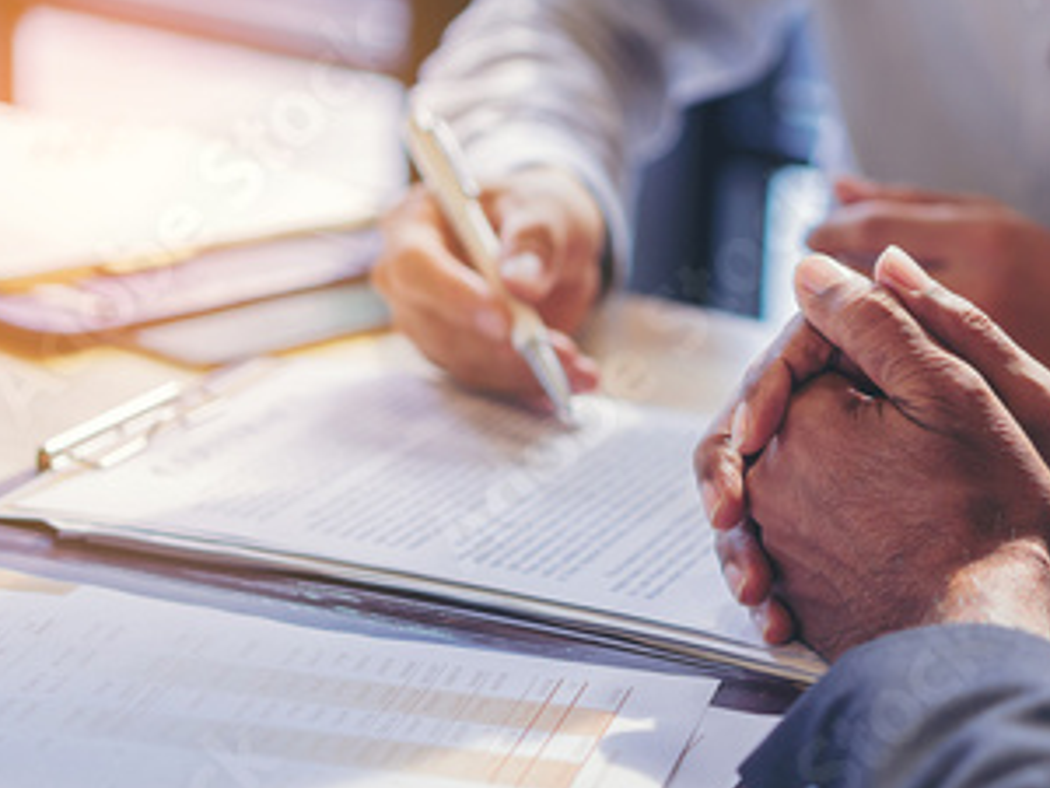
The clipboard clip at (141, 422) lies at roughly 89.4 cm from the camera.
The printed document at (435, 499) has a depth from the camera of 84.3 cm.
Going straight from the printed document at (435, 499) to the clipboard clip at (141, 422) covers 12.5 cm.
